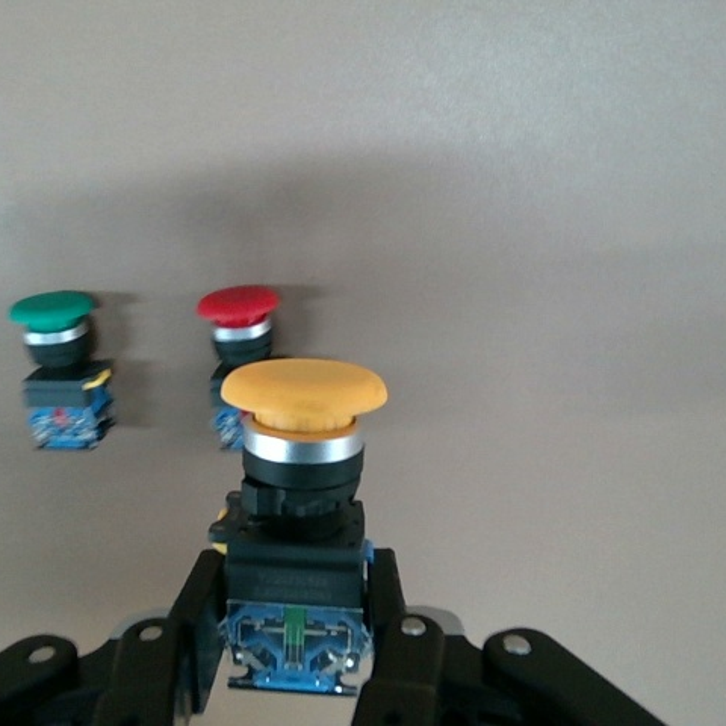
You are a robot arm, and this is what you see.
### What does the red button located at (x=242, y=306) measure lengthwise (m)? Reply in plain English.
The physical length of the red button located at (x=242, y=306) comes to roughly 0.037m.

### Need depth of the yellow cap located at (x=292, y=394) from the camera. Measure in m. Reply in plain English.
The distance between the lens and the yellow cap located at (x=292, y=394) is 0.137m.

### The yellow cap located at (x=292, y=394) from the green-capped button located at (x=50, y=310), distance (m)? Reply in plain English.
distance from the yellow cap located at (x=292, y=394) to the green-capped button located at (x=50, y=310) is roughly 0.198m

